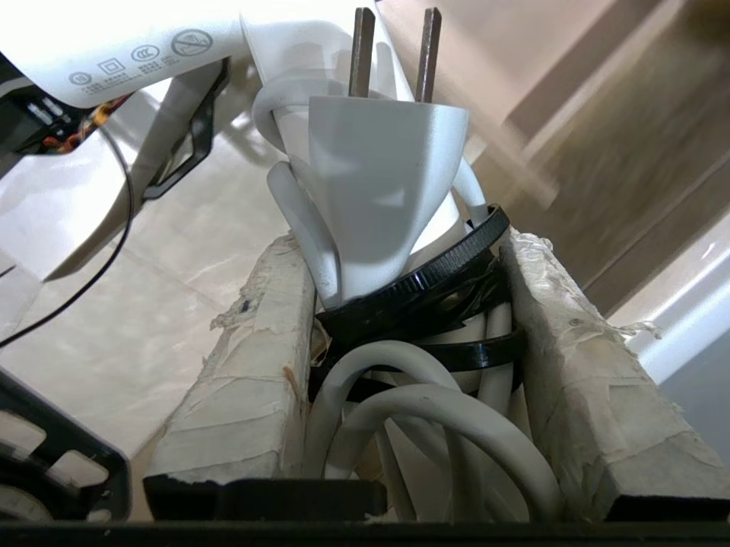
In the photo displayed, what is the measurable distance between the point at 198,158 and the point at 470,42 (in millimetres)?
483

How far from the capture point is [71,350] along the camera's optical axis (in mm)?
1213

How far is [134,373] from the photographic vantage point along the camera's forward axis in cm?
129.6

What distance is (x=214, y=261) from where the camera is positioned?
1164 mm

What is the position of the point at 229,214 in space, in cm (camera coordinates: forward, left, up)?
(109.4, 30.1, 13.1)

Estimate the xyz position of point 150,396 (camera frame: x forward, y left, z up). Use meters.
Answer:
(1.332, 0.583, -0.335)

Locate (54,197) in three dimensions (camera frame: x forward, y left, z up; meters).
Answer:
(0.780, 0.496, 0.121)

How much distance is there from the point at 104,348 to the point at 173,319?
199mm

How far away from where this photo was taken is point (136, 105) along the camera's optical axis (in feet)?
2.448

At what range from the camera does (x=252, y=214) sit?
1097 mm

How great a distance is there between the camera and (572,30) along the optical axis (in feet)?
2.249

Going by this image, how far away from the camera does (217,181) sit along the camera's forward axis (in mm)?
1048

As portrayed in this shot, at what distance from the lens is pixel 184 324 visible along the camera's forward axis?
124.4 cm

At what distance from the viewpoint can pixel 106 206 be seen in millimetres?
806
